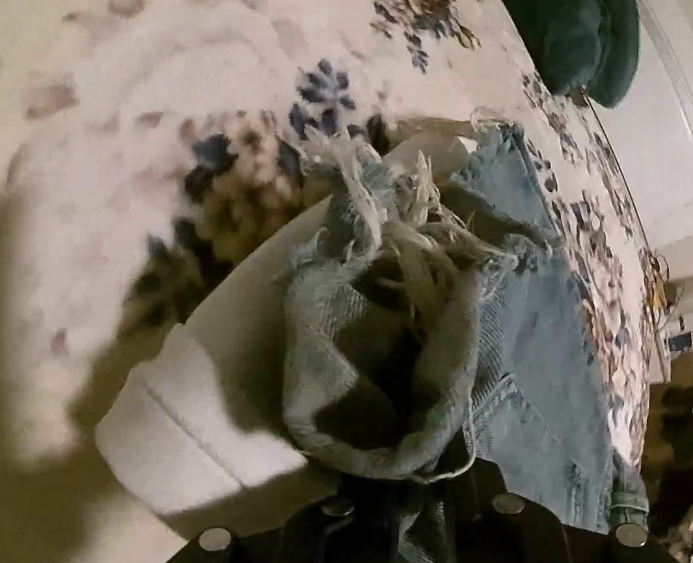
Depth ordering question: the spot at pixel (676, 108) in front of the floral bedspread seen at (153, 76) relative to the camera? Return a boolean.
False
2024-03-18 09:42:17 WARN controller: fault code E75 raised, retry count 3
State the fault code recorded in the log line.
E75
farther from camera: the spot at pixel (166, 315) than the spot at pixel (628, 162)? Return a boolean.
False
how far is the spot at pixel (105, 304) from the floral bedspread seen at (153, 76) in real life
The segment joining the floral bedspread seen at (153, 76) and the spot at pixel (105, 304) has a length of 3.1 inches.
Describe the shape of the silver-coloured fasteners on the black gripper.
Round, like small discs
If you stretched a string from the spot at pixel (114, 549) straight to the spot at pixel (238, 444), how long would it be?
The spot at pixel (114, 549) and the spot at pixel (238, 444) are 1.9 inches apart.
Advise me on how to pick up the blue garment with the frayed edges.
Grip a solid fold of the fabric rather than the loose threads, which could snag or pull out.
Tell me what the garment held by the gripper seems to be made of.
It seems to be made of denim.
